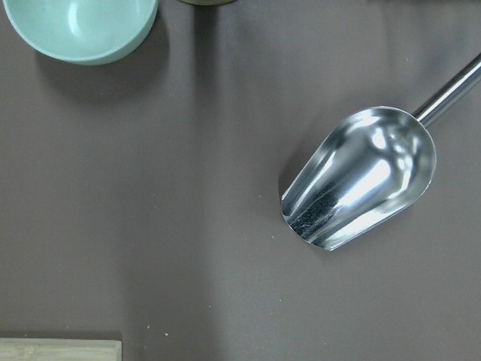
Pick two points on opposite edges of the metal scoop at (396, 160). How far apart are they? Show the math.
Real size ≈ 9.4 cm
Opposite edges: (367, 109), (417, 198)
Size in pixels = √((417 - 367)² + (198 - 109)²) = 102 px
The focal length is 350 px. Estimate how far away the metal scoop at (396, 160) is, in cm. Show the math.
Depth = focal length · real size / size in pixels = 350 · 9.4 / 102 = 32.3 cm
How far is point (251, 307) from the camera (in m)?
0.348
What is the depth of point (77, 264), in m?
0.346
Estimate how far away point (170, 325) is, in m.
0.347
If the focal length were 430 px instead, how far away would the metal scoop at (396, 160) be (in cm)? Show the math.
Depth = focal length · real size / size in pixels = 430 · 9.4 / 102 = 39.6 cm
